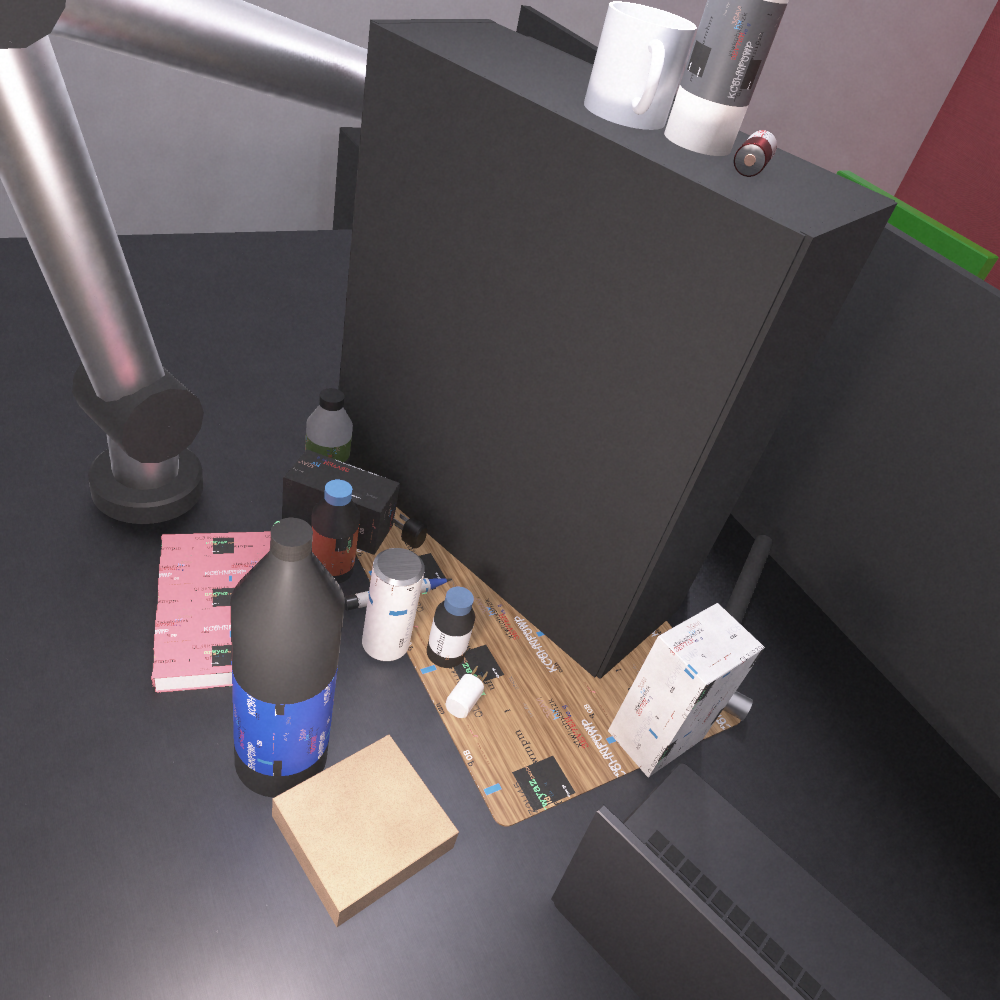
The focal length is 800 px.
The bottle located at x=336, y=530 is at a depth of 90.2 cm.
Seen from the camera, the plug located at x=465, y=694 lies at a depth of 84.6 cm.
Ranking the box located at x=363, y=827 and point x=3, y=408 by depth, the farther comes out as point x=3, y=408.
